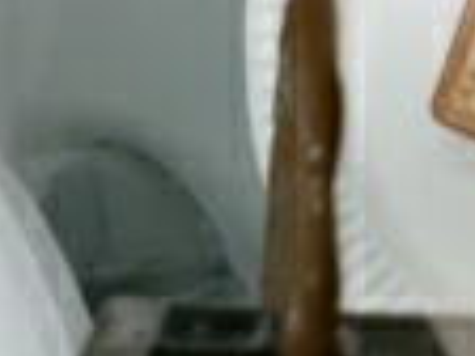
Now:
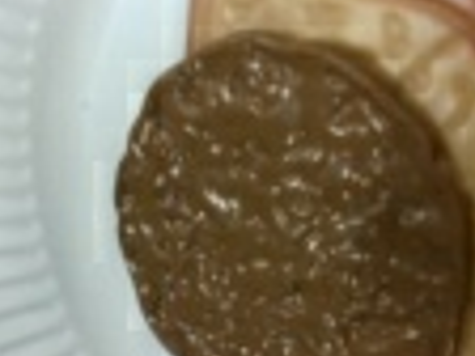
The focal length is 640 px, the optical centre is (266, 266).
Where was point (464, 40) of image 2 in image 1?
out of view
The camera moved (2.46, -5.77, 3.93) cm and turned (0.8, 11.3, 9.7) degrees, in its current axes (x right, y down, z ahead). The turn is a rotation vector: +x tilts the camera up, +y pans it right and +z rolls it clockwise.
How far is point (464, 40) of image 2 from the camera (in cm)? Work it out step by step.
Same point in image 1: out of view, so can't triangulate
Depth ≈ 9.5 cm
